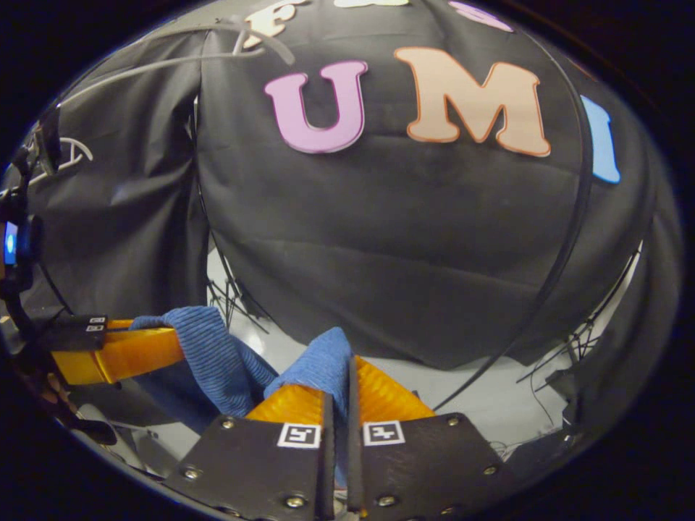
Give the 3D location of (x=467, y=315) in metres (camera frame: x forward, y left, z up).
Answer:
(0.655, -0.390, -0.197)

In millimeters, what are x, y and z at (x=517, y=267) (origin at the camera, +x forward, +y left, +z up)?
(513, -474, -18)

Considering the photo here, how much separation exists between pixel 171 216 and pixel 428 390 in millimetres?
1283

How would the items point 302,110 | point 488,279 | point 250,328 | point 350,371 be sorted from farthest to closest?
point 250,328
point 488,279
point 302,110
point 350,371

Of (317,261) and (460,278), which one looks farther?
(317,261)

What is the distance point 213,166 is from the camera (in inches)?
25.73

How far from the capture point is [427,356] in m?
0.830

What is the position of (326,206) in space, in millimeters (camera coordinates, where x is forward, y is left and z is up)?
(616, 58, 169)

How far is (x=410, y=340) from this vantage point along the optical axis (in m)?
0.806

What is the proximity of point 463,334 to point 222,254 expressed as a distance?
3.329 feet

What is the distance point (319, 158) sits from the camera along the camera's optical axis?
1.783 ft

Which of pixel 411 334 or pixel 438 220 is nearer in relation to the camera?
pixel 438 220

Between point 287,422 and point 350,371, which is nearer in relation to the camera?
point 287,422

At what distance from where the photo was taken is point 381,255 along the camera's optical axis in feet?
2.106

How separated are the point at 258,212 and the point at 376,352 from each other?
30.42 inches

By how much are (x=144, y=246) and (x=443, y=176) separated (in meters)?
0.875

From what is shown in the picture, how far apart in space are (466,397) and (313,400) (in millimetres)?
1053

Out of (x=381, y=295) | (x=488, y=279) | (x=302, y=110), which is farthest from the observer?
(x=381, y=295)

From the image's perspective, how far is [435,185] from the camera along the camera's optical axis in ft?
1.601

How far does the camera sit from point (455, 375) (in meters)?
0.873

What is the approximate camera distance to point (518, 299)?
0.558m

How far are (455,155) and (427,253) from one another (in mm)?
298

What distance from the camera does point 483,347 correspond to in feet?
2.330
